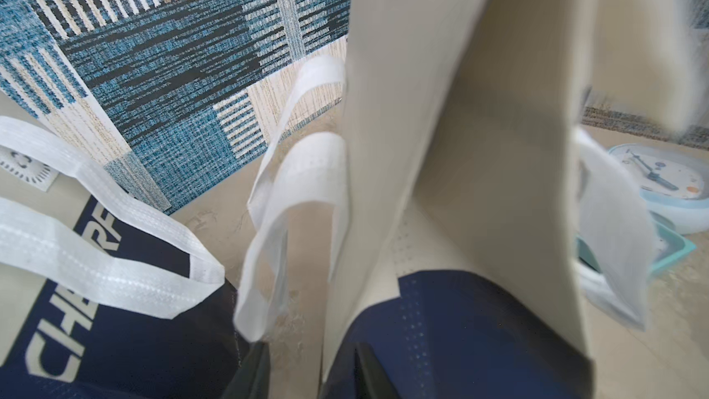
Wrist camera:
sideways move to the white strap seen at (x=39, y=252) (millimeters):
99 to the left
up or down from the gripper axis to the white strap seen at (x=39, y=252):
up
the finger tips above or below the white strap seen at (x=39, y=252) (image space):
below
